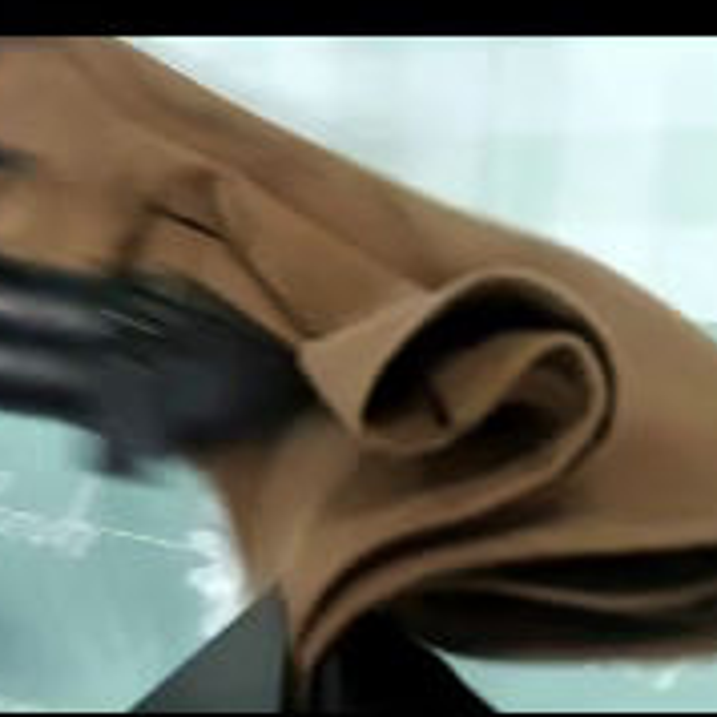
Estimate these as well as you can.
Input: If you measured from the camera, would the spot at (82, 549) or the spot at (650, 211) be closer?
Output: the spot at (650, 211)
Input: Estimate how far from the lens the spot at (658, 275) is.
Output: approx. 40.8 cm
Input: If you measured from the camera, would the spot at (441, 110) or the spot at (243, 682) be closer?
Output: the spot at (243, 682)
Input: Distance between the spot at (243, 682) and the spot at (658, 275) please
Output: approx. 31.9 cm
Input: Quick one: depth of the spot at (130, 509)?
Output: approx. 50.9 cm
Input: Compute the norm of the vector from the spot at (614, 239) to the spot at (82, 549).
Output: approx. 33.2 cm
Input: Is the spot at (614, 239) less than 29 cm away from where the picture was taken? Reply YES or NO.
Output: NO
